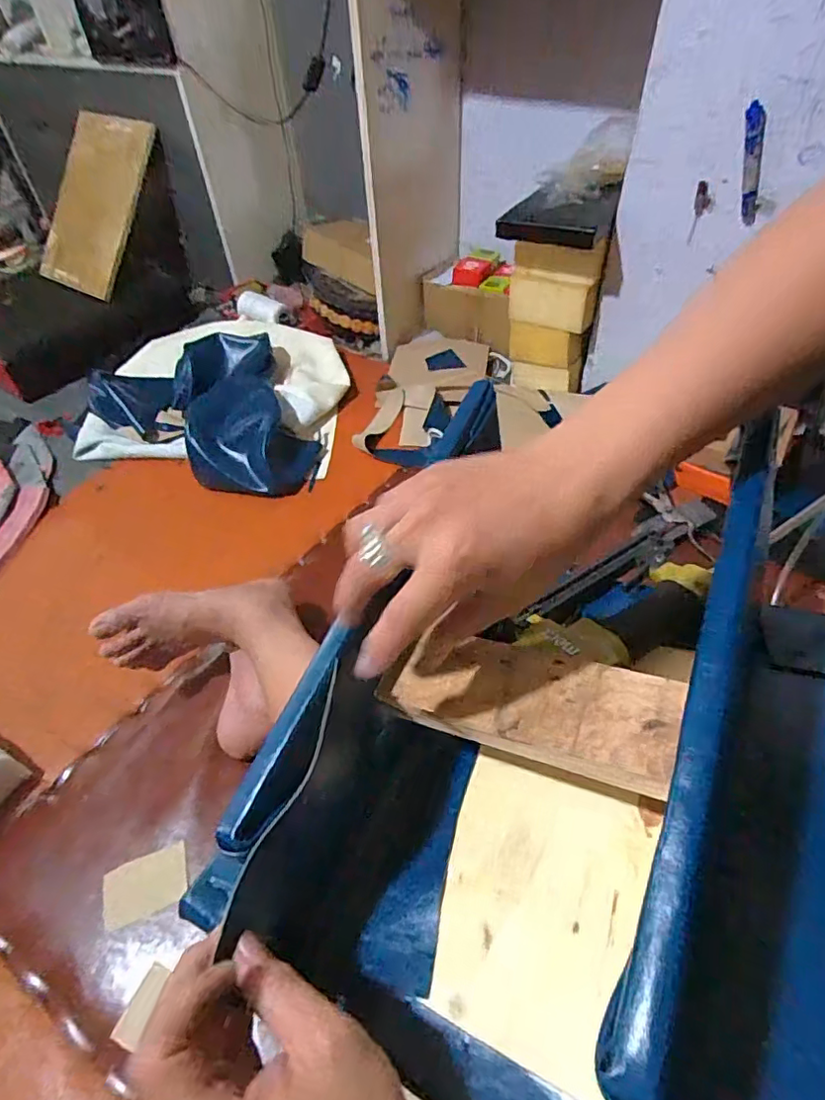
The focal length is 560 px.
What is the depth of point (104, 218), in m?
1.251
